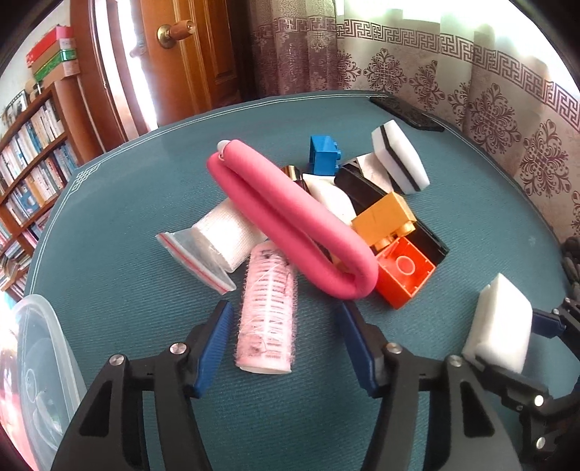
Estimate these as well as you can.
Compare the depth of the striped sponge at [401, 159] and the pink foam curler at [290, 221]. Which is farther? The striped sponge is more distant.
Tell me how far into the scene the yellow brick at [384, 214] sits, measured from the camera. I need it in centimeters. Close to 11.4 cm.
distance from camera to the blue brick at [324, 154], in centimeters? Around 17.5 cm.
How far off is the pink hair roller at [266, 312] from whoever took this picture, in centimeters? Maybe 10.0 cm.
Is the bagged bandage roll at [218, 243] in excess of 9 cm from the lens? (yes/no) Yes
